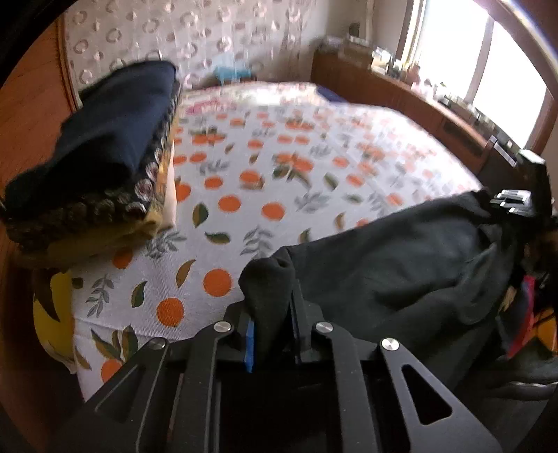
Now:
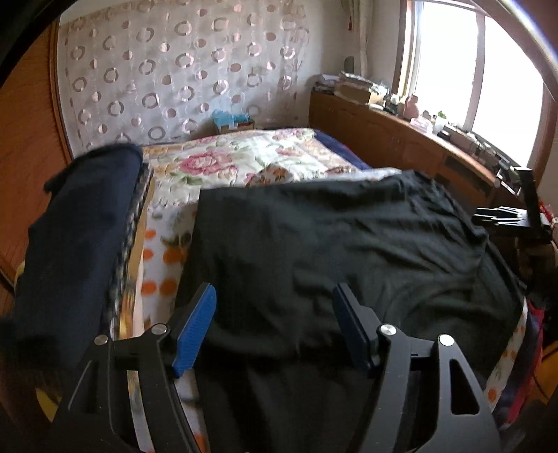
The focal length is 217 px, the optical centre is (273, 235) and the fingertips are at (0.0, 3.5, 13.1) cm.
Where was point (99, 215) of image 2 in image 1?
[149, 89]
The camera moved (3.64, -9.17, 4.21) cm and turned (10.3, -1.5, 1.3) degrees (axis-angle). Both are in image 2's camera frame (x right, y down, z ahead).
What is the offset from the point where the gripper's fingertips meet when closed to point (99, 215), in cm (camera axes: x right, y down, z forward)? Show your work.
In image 1: (149, 89)
Lens distortion: too large to triangulate
Depth by eye ~ 14.3 cm
Right of the camera ~ -15.1 cm
Down from the camera ~ -1.8 cm
From the fingertips = (right, down, depth) - fingertips = (-15.1, -1.8, 14.3) - (0.0, 3.5, 13.1) = (-15.1, -5.3, 1.2) cm
Would closing now pinch that exact spot? no
